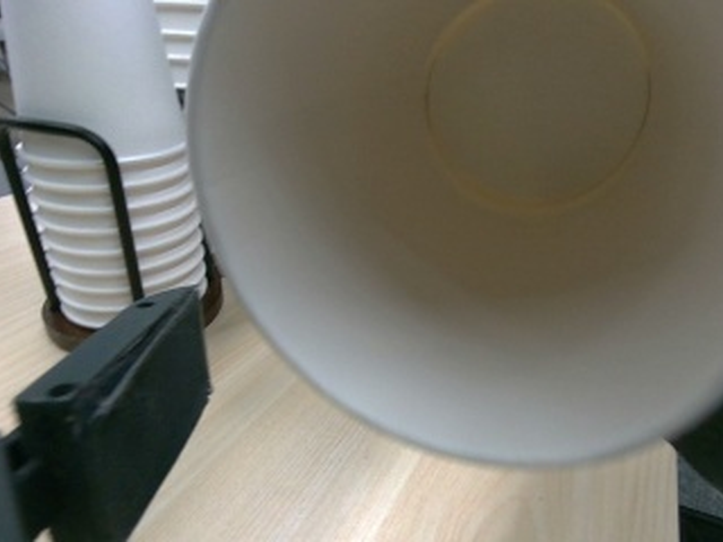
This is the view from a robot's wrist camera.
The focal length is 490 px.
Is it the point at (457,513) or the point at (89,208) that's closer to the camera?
The point at (457,513)
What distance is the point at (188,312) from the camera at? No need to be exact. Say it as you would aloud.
Eighty-seven millimetres
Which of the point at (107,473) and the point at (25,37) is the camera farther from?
The point at (25,37)
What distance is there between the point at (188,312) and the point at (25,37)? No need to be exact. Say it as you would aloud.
Two hundred four millimetres
